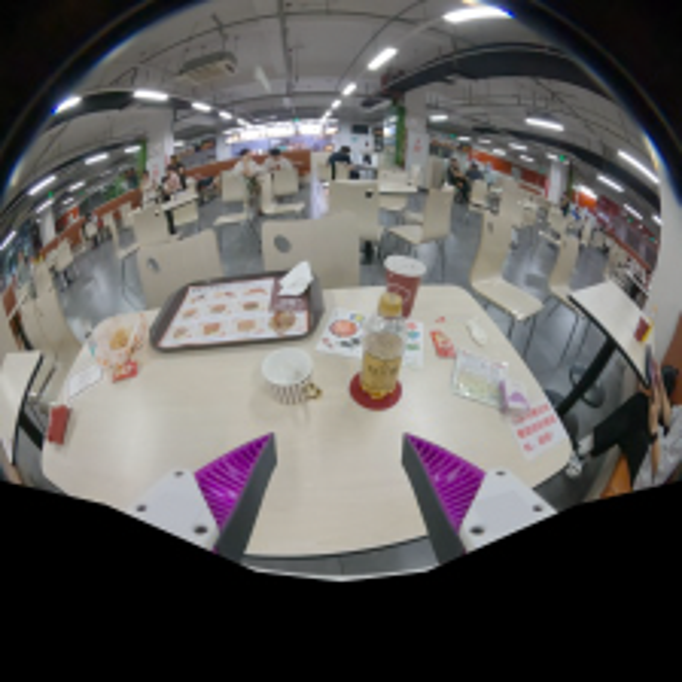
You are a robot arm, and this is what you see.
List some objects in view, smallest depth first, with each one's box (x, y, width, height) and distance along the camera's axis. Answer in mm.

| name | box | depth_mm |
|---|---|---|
| red and white paper | [512, 402, 57, 58] | 366 |
| striped white mug | [262, 350, 61, 55] | 430 |
| red round coaster | [350, 374, 52, 37] | 437 |
| red condiment packet | [113, 362, 24, 22] | 446 |
| red paper cup | [384, 256, 42, 61] | 522 |
| red condiment packet | [429, 332, 28, 27] | 553 |
| brown serving tray | [149, 271, 177, 82] | 620 |
| white crumpled napkin | [280, 262, 34, 33] | 671 |
| beige chair | [137, 231, 88, 77] | 792 |
| beige chair | [262, 210, 97, 79] | 899 |
| beige chair | [469, 213, 73, 125] | 1367 |
| beige chair | [329, 180, 55, 64] | 1604 |
| beige chair | [390, 189, 64, 88] | 1730 |
| beige chair | [259, 174, 45, 42] | 2555 |
| beige chair | [271, 167, 30, 31] | 3368 |

